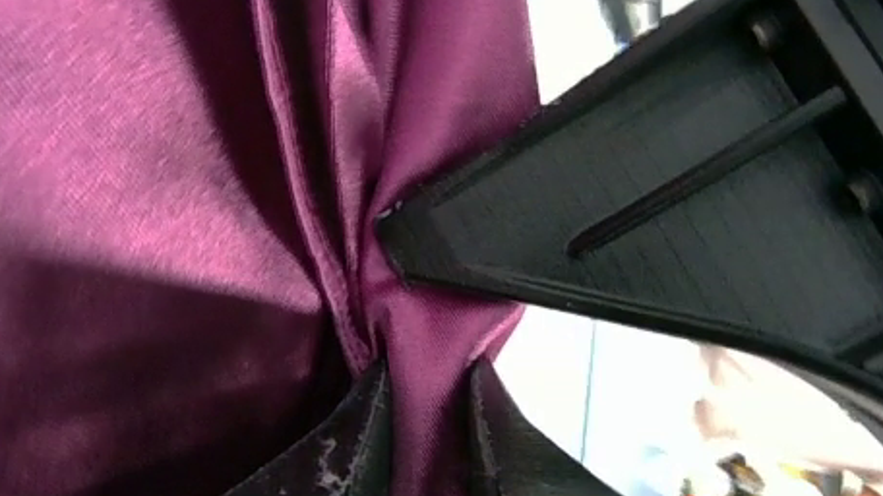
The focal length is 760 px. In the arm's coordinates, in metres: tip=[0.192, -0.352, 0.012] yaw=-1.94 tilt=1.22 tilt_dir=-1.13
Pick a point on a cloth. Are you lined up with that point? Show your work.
Cloth: pixel (134, 59)
Going straight down, the gripper lands at: (422, 375)
Error right in the picture ≈ -0.048 m
Error up in the picture ≈ 0.055 m
Picture right, in the arm's axes = (cos(yaw), sin(yaw)) = (cos(-1.94), sin(-1.94)) = (-0.361, -0.933)
Picture up, in the arm's axes = (-sin(yaw), cos(yaw)) = (0.933, -0.361)
Move = error right * picture right + error up * picture up = -0.048 * (-0.361, -0.933) + 0.055 * (0.933, -0.361) = (0.069, 0.025) m
New position = tip + move = (0.192, -0.352) + (0.069, 0.025) = (0.261, -0.327) m
Length of the move = sqrt(0.069^2 + 0.025^2) = 0.073 m
Lined up (within 0.02 m)? 0.073 >= 0.02, so no
